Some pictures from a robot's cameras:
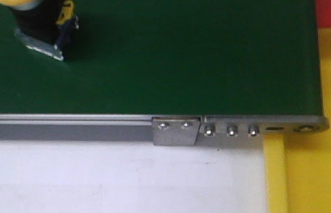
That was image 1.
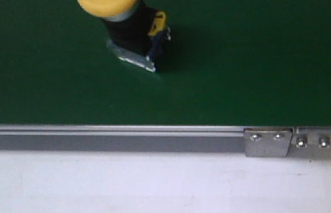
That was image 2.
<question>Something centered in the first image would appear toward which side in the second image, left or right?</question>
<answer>right</answer>
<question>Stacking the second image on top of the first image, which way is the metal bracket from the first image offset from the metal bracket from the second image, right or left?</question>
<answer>left</answer>
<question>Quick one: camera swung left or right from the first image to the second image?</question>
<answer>left</answer>
